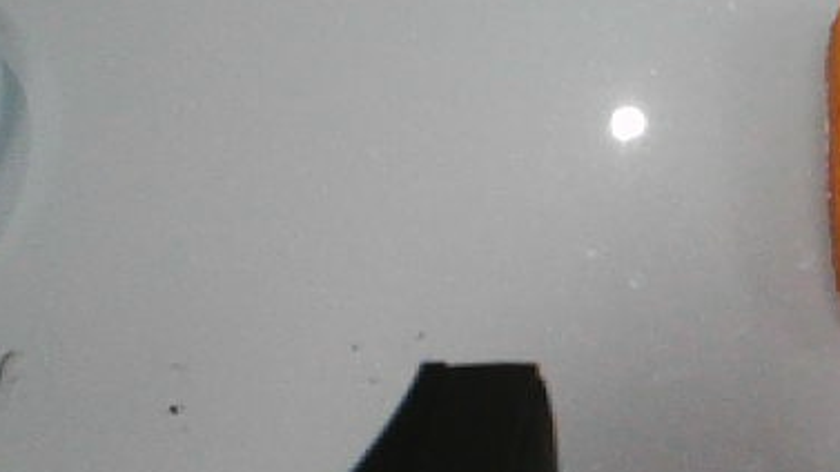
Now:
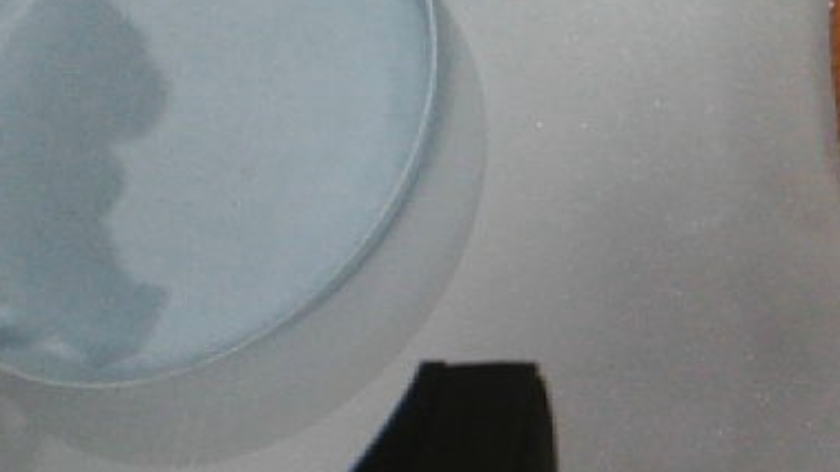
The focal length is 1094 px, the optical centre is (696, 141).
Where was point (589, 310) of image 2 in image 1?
[607, 415]
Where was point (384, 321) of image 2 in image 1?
hidden
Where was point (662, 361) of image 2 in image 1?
[672, 463]
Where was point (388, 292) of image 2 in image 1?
hidden
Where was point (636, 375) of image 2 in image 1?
out of view
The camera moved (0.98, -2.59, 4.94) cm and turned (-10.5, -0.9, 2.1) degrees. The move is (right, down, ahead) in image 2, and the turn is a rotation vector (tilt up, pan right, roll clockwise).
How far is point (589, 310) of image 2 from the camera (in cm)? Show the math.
Match in image 1: (607, 415)
Lens distortion: small
Corrected for the turn = (607, 415) rotated by (10.5, 0.9, -2.1) degrees = (633, 212)
Disparity in y = 212 - 310 = -98 px
Pixels from centre = 212 - 141 = 71 px
Depth = (focal length * move down - pixels from centre * move ahead) / disparity = (1094 * (-2.59) - 71 * 4.94) / (-98) = (-2833.46 - 350.74) / (-98) = -3184.2 / (-98) = 32.5 cm
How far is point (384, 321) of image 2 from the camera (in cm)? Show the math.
Match in image 1: hidden, so can't triangulate
Depth by eye: about 33.1 cm
